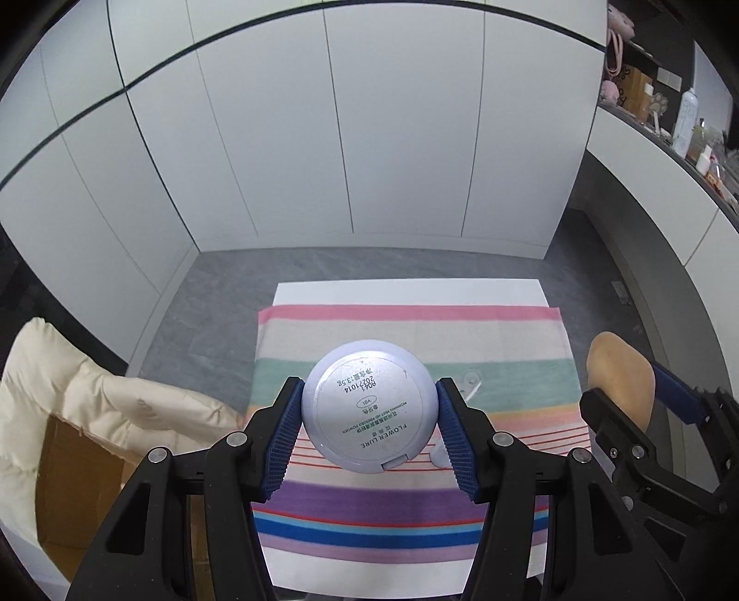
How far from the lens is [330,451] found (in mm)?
104

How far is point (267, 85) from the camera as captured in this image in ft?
2.218

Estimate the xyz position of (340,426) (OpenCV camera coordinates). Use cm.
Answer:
(-1.1, 4.4, 10.5)

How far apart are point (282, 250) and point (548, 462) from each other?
136.8 cm

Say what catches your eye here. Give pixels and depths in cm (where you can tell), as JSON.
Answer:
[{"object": "striped cloth", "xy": [517, 333], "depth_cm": 45.3}, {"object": "cardboard box", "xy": [78, 485]}, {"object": "white table", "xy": [407, 292], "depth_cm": 52.3}, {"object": "round powder compact", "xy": [368, 407], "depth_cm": 10.7}]

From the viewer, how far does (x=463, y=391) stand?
1.304ft

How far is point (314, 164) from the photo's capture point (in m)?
0.944

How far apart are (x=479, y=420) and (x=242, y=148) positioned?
116.4 cm

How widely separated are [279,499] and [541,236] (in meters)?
1.311

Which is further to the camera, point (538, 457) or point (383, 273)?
point (383, 273)

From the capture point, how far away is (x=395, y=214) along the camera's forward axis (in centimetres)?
110.5

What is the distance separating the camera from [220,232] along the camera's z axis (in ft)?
4.120

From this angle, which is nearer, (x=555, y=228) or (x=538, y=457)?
(x=538, y=457)

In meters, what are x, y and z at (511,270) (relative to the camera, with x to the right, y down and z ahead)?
(0.634, -0.186, 1.132)

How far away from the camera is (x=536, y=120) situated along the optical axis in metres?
0.662

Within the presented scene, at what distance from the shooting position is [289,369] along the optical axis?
0.446 m

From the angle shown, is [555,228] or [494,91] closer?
[494,91]

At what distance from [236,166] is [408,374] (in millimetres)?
1178
